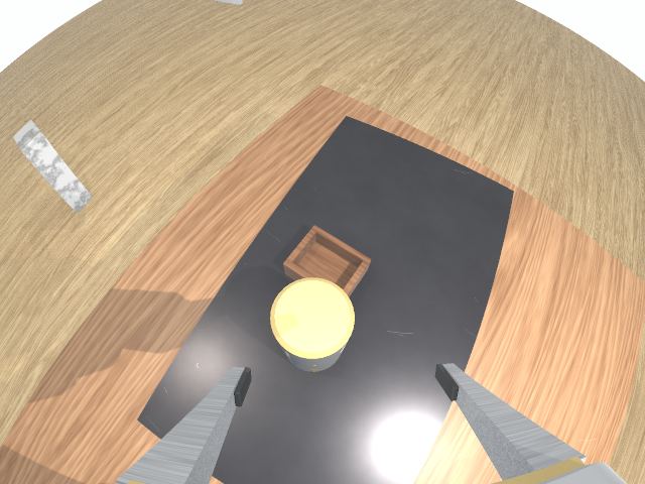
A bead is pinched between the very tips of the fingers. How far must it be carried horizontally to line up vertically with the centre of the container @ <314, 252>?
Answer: 14 cm
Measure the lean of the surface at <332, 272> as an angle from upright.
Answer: 90 degrees
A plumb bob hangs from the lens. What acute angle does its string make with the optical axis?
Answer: 28 degrees
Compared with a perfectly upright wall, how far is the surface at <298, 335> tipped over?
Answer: 90 degrees
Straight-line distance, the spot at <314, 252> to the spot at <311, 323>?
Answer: 16 cm
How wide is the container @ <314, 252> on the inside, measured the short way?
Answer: 5 cm
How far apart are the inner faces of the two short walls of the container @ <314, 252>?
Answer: 6 cm
